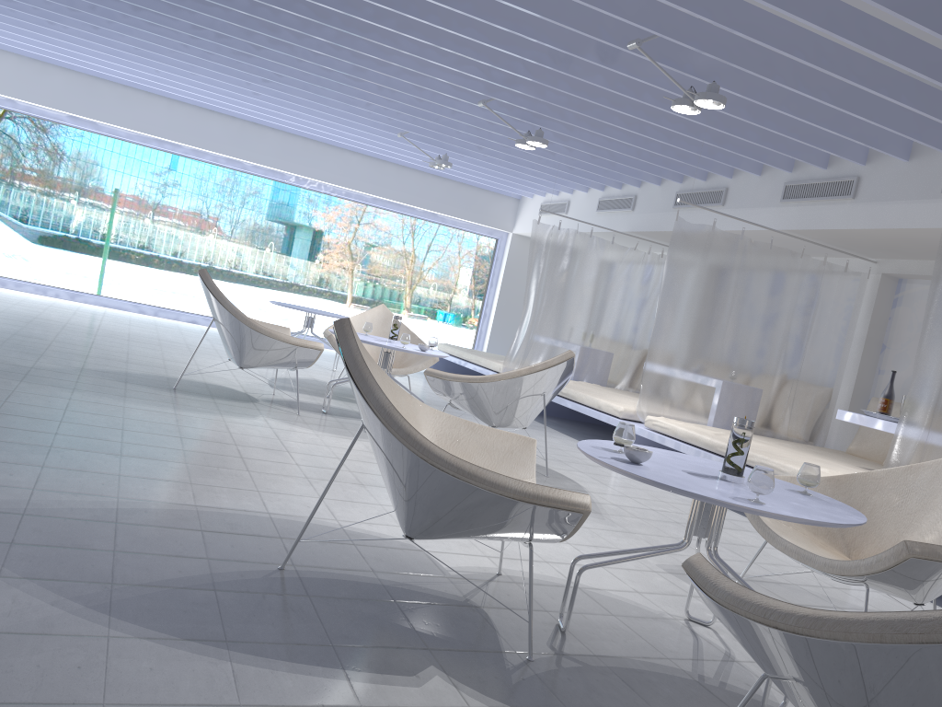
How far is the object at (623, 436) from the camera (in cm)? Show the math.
Edges: (623, 421), (623, 447)
True size ~ 7.9 cm
Apparent size = 447 - 421 = 26 px
Focal length ~ 820 px
Distance from the camera = focal length * true size / apparent size = 820 * 7.9 / 26 = 249.2 cm
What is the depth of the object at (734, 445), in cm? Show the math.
Edges: (744, 418), (729, 481)
True size ~ 19.0 cm
Apparent size = sqrt((744 - 729)**2 + (481 - 418)**2) = 65 px
Distance from the camera = focal length * true size / apparent size = 820 * 19.0 / 65 = 239.7 cm
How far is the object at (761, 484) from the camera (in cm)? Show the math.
Edges: (758, 465), (758, 502)
True size ~ 9.5 cm
Apparent size = 502 - 465 = 37 px
Distance from the camera = focal length * true size / apparent size = 820 * 9.5 / 37 = 210.5 cm
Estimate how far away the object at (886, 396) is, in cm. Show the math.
Edges: (892, 370), (883, 414)
True size ~ 28.8 cm
Apparent size = sqrt((892 - 883)**2 + (414 - 370)**2) = 45 px
Distance from the camera = focal length * true size / apparent size = 820 * 28.8 / 45 = 524.8 cm
